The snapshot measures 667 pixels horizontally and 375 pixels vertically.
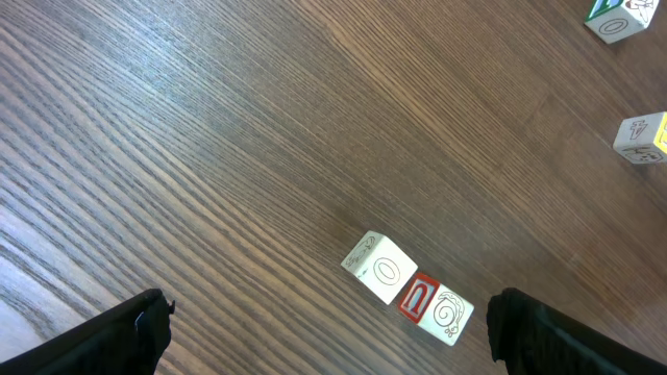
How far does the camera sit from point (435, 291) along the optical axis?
0.686ft

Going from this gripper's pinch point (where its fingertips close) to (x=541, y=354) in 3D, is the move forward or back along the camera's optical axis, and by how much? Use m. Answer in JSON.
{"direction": "back", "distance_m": 0.017}

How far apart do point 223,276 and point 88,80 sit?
13.5 cm

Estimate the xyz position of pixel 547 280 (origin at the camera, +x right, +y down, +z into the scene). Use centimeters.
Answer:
(16.9, 7.4, 26.7)

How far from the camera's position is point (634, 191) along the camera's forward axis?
293mm

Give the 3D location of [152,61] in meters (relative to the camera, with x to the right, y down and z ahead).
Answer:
(-0.107, -0.074, 0.196)

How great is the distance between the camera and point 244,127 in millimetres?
209

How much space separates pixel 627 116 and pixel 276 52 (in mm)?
304

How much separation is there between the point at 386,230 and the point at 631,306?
0.24 m

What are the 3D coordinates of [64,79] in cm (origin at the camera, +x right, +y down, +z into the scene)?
(-15.0, -6.0, 18.5)

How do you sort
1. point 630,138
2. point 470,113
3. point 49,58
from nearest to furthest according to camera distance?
point 49,58 → point 470,113 → point 630,138

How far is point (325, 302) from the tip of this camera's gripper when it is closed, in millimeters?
132

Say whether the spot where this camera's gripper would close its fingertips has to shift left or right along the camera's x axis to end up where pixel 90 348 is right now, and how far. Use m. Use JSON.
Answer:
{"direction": "left", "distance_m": 0.047}

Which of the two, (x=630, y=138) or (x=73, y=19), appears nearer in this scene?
(x=73, y=19)

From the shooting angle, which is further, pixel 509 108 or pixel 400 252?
pixel 509 108

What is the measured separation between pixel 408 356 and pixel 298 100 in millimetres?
190

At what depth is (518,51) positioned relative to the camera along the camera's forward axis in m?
0.26

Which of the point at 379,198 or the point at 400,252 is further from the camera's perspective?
the point at 379,198

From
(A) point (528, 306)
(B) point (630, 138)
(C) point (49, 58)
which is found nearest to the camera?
(A) point (528, 306)

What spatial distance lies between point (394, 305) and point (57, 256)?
20.4 centimetres

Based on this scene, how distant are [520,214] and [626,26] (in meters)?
0.17

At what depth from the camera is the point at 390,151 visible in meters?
0.23

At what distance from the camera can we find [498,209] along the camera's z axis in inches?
10.08

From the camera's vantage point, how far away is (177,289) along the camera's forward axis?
198mm

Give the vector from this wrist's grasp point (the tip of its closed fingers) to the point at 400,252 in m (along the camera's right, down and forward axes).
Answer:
(0.040, 0.005, 0.107)

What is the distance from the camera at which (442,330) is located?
0.21 meters

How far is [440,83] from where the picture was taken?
0.24 meters
